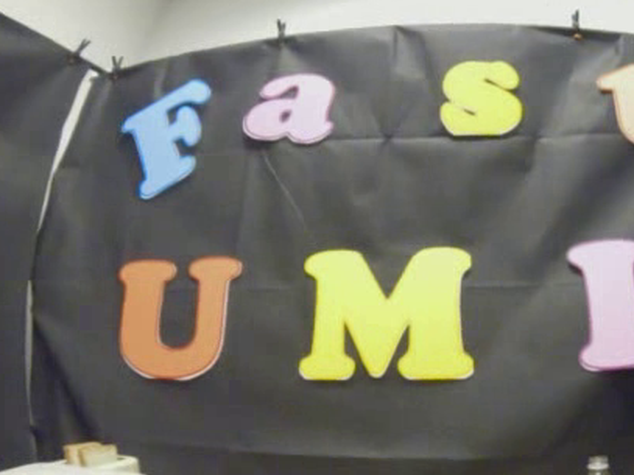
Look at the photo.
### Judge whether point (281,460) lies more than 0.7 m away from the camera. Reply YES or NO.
YES

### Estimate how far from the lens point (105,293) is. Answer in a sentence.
The range from the camera to point (105,293) is 1.100 m.

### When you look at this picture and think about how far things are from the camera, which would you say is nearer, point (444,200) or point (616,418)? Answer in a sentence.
In this photo, of point (444,200) and point (616,418), the one closer to the camera is point (616,418).

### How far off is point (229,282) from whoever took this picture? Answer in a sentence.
The depth at point (229,282) is 1.086 m.

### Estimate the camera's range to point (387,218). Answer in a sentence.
From the viewpoint of this photo, point (387,218) is 1.074 m away.

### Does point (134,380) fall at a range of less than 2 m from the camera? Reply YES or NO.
YES

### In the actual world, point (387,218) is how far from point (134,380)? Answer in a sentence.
The distance from point (387,218) to point (134,380) is 0.684 m.

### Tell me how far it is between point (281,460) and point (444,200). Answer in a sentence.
The straight-line distance between point (281,460) and point (444,200) is 0.707 m.

